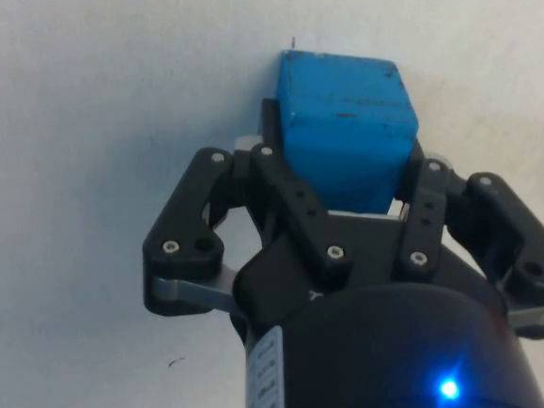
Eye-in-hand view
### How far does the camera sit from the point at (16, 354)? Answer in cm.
38.3

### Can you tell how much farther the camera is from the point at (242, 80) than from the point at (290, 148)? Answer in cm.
5.0

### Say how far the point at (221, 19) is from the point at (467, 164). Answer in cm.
14.5

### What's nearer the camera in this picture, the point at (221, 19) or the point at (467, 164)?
point at (221, 19)

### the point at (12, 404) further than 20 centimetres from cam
yes

